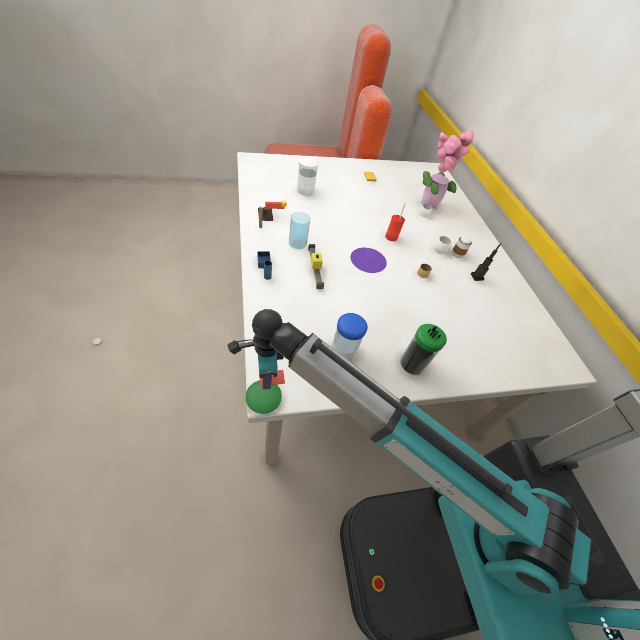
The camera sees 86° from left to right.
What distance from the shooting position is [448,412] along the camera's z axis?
204.4 centimetres

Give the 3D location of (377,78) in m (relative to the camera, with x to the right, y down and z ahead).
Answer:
(0.371, -1.560, 2.215)

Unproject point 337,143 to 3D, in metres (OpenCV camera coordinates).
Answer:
(0.155, -1.567, 3.043)

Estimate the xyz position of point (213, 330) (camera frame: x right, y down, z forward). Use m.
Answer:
(-0.673, 0.066, 2.167)

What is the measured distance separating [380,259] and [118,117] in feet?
7.90

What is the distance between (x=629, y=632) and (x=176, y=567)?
1.49m

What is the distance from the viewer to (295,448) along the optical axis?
1.79 m

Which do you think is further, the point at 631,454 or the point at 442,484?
the point at 631,454

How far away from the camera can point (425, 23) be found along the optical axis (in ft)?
8.05

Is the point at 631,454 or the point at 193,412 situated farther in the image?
the point at 193,412

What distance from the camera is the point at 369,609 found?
1223 mm

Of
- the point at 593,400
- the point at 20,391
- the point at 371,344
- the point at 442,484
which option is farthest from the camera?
the point at 20,391

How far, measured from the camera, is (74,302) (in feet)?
7.06

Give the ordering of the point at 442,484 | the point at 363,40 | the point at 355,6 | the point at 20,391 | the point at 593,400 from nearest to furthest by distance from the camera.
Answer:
the point at 442,484
the point at 593,400
the point at 20,391
the point at 363,40
the point at 355,6

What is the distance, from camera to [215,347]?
2.09 metres

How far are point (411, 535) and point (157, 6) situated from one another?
3.27m

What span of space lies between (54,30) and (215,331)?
2166mm

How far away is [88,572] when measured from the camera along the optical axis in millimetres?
1384

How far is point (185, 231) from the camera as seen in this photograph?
2689 mm

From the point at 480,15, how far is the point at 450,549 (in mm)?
2972

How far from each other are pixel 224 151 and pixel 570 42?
240.3cm

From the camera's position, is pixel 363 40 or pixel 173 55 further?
pixel 173 55

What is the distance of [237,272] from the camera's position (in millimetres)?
2499
